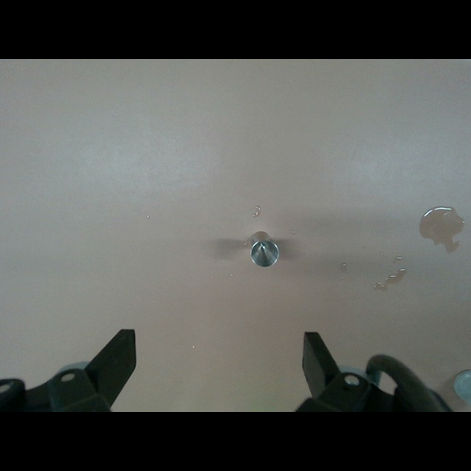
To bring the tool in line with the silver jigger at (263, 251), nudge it right.
